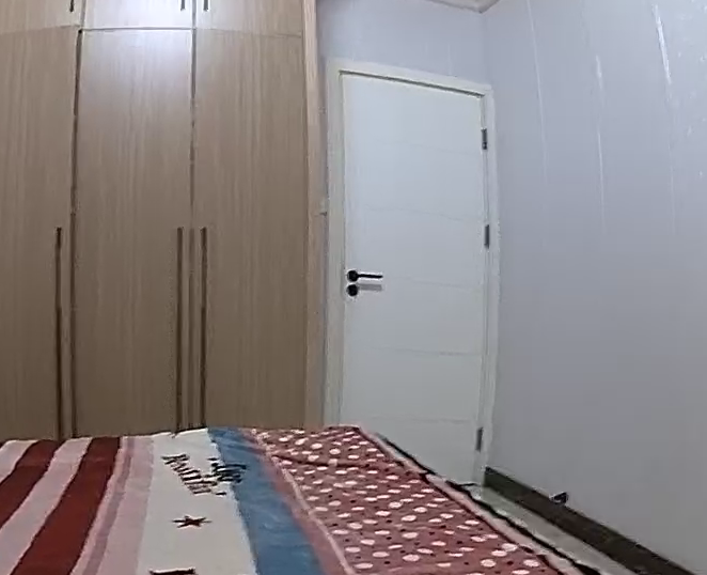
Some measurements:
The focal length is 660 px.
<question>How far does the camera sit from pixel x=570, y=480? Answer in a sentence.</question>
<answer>From the viewpoint of this photo, pixel x=570, y=480 is 8.4 ft away.</answer>
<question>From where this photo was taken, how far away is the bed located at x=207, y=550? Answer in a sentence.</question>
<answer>The picture puts the bed located at x=207, y=550 at a depth of 2.4 ft.</answer>
